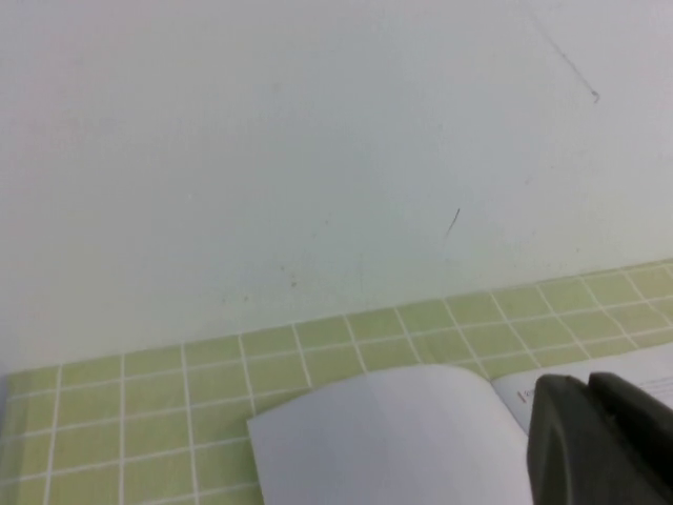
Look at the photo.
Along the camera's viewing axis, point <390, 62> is 47 cm out.
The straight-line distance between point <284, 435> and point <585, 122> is 37 cm.
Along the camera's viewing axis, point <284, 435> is 50 cm out.
